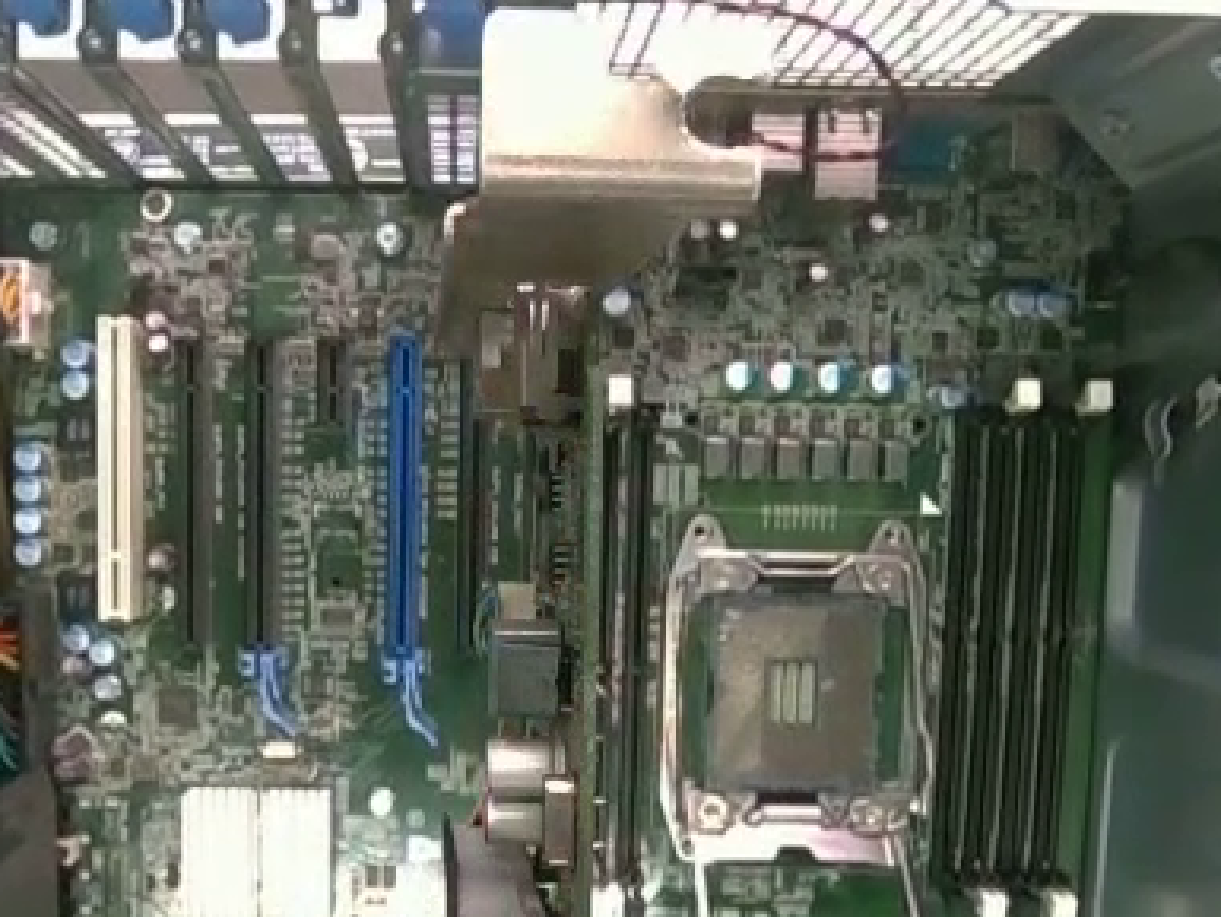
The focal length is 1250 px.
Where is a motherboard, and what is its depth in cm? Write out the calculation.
Location: (724, 544)
Edge pixels: (61, 638), (1095, 623)
Size in pixels = sqrt((1095 - 61)**2 + (638 - 623)**2) = 1034 px
Real size ~ 30.4 cm
Depth = focal length * real size / size in pixels = 1250 * 30.4 / 1034 = 36.8 cm
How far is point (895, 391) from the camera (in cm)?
36.0
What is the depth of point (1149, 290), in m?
0.342
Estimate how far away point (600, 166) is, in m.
0.104
